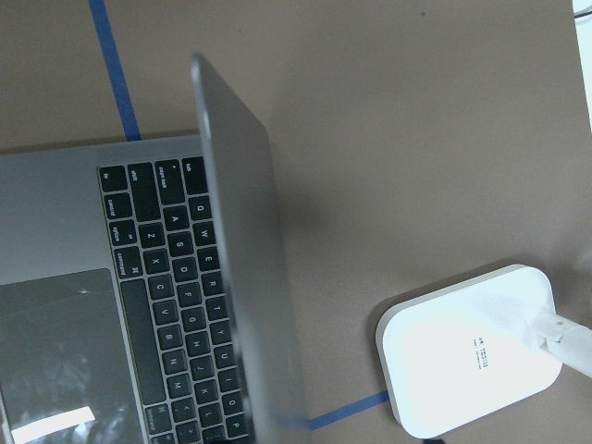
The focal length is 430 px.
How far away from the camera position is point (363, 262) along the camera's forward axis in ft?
1.17

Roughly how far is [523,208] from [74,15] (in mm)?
393

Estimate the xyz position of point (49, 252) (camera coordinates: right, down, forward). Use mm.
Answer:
(-170, 20, 297)

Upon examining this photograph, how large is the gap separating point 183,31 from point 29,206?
0.16m

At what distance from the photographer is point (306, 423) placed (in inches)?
13.27

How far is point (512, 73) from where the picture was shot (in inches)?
14.81

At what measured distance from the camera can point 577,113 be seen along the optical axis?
39.5cm

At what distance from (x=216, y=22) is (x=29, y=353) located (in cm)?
27.2

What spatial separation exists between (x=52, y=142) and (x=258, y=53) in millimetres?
161

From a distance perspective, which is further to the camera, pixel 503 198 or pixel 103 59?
pixel 503 198

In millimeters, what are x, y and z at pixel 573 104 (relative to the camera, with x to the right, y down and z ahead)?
(256, -110, 393)

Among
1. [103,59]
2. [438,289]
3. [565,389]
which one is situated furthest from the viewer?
[565,389]

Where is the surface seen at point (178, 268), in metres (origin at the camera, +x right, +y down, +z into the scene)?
(-0.086, 0.033, 0.317)

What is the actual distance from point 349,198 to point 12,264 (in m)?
0.25

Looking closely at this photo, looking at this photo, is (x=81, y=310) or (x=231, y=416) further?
(x=231, y=416)

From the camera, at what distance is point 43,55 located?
0.29 m

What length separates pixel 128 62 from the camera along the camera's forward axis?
304mm

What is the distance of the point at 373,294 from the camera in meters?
0.36

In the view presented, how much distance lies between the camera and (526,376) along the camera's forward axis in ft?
1.28

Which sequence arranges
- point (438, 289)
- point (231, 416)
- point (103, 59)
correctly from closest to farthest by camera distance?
point (103, 59), point (231, 416), point (438, 289)

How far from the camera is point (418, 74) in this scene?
35.6cm

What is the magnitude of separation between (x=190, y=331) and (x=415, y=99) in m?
0.26

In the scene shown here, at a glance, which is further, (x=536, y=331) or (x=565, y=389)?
(x=565, y=389)
